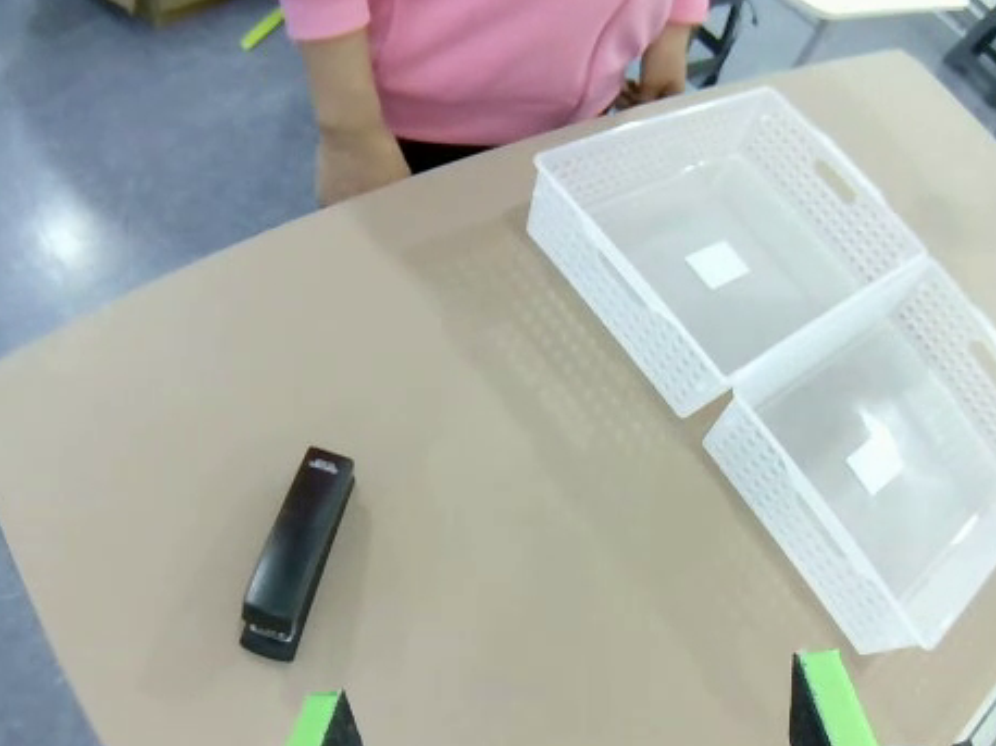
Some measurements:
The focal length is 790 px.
Compute the real length of the stapler. -> That's around 0.119 metres.
Width across the stapler, please. -> That'd be about 0.034 metres.
Which one is closer up, the stapler or the baskets? -> That would be the stapler.
